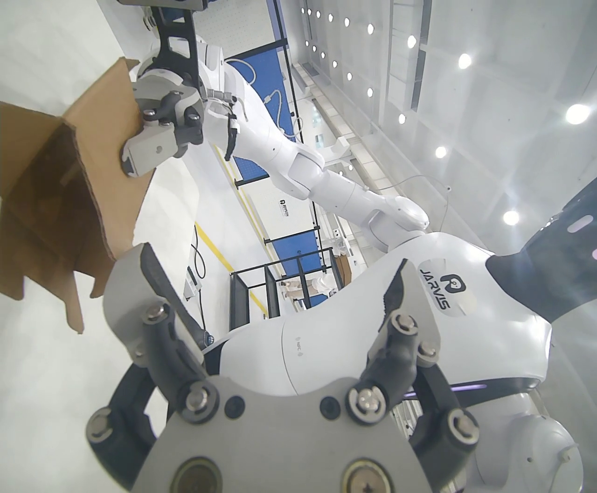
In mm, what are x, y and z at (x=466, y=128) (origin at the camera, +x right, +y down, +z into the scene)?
(2747, -1859, 3206)

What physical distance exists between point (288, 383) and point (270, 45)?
9.746ft

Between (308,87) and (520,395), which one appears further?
(308,87)

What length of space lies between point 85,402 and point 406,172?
18.244 ft

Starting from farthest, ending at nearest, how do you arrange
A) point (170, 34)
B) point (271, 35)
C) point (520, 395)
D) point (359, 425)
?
point (271, 35)
point (520, 395)
point (170, 34)
point (359, 425)

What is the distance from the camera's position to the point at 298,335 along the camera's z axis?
0.483 m

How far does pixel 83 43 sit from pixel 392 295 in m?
0.543

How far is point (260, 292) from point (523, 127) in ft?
12.928

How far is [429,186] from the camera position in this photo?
4166mm

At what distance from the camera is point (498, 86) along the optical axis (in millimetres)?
2557

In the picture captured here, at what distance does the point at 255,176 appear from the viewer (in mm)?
3298

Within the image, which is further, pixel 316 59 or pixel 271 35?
pixel 316 59

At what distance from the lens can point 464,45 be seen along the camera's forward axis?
8.955 ft

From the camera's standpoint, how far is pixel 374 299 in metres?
0.411

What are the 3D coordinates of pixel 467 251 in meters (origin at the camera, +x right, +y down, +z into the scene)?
(0.323, 0.001, 0.383)

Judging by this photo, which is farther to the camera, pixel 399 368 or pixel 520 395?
pixel 520 395

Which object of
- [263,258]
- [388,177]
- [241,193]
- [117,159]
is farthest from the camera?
[388,177]

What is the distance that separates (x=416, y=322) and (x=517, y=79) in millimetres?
4091

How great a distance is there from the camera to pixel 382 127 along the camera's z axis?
4989mm

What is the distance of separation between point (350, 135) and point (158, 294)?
673.0cm

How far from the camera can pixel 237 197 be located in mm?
3444

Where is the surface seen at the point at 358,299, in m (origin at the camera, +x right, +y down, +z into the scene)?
(0.145, 0.097, 0.438)

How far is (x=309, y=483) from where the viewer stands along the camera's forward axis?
0.146 ft
